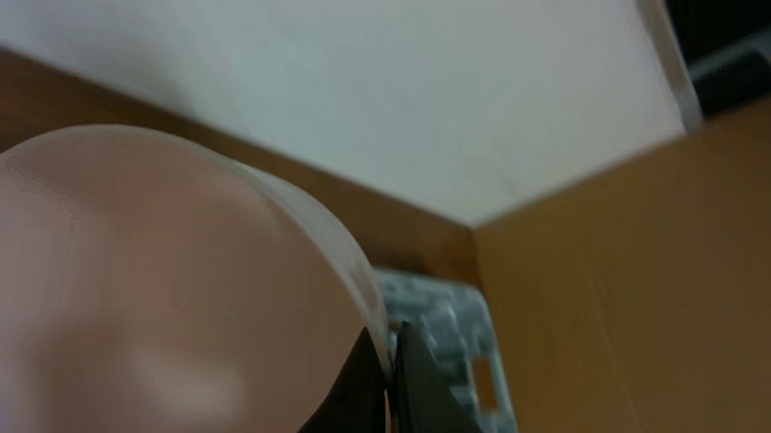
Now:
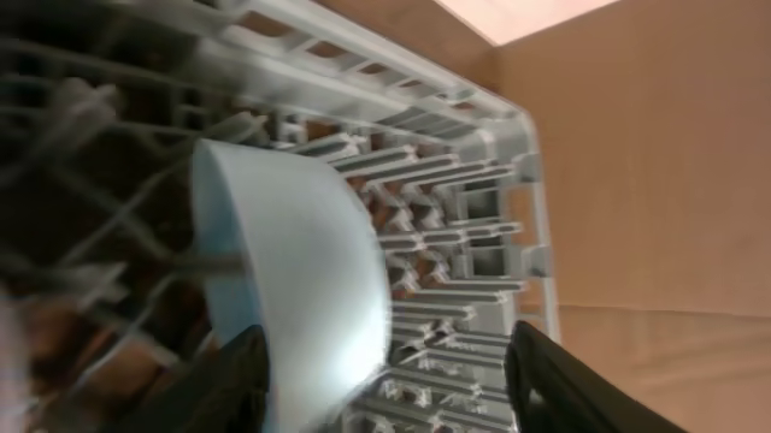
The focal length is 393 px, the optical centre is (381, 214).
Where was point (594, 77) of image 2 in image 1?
[551, 251]
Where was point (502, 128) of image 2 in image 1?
[457, 304]
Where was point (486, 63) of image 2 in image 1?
[460, 243]
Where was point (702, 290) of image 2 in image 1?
out of view
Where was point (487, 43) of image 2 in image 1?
[460, 227]
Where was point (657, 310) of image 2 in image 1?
out of view
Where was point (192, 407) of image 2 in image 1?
on the gripper
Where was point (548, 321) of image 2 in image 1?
out of view
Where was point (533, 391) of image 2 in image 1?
on the gripper
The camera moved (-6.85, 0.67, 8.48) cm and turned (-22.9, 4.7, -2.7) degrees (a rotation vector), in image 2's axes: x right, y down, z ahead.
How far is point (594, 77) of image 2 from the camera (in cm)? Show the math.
Match in image 1: (551, 251)
Lens distortion: small
Corrected for the turn = (551, 251) rotated by (22.9, -4.7, 2.7) degrees = (521, 99)
Parallax in x = 521 - 594 = -73 px
Pixels from centre = 521 - 381 = 140 px
Depth = (focal length · move right - pixels from centre · move ahead) / parallax = (393 · (-6.85) - 140 · 8.48) / (-73) = (-2692.05 - 1187.2) / (-73) = -3879.25 / (-73) = 53.1 cm
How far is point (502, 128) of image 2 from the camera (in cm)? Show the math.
Match in image 1: (457, 304)
Lens distortion: small
Corrected for the turn = (457, 304) rotated by (22.9, -4.7, 2.7) degrees = (422, 147)
Parallax in x = 422 - 502 = -80 px
Pixels from centre = 422 - 381 = 41 px
Depth = (focal length · move right - pixels from centre · move ahead) / parallax = (393 · (-6.85) - 41 · 8.48) / (-80) = (-2692.05 - 347.68) / (-80) = -3039.73 / (-80) = 38.0 cm
